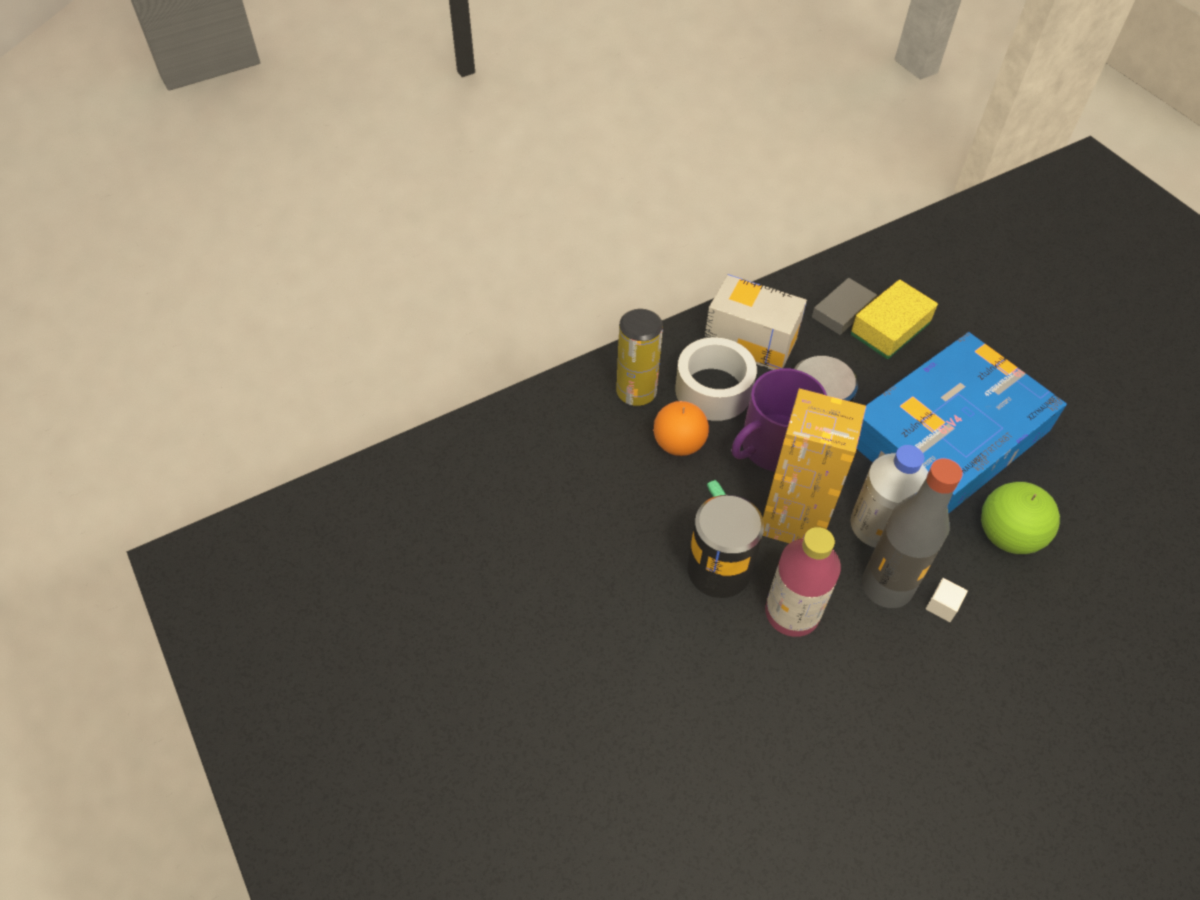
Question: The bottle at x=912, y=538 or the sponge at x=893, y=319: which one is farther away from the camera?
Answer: sponge

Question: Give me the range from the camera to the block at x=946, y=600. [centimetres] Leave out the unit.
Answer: 111.0

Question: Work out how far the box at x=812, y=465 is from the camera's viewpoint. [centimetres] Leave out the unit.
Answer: 105.4

